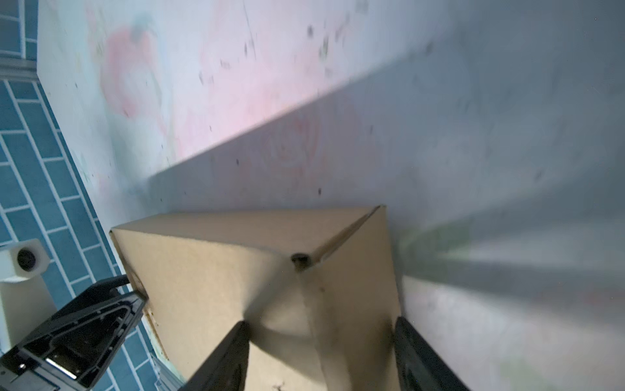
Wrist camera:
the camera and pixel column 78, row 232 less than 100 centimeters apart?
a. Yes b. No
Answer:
a.
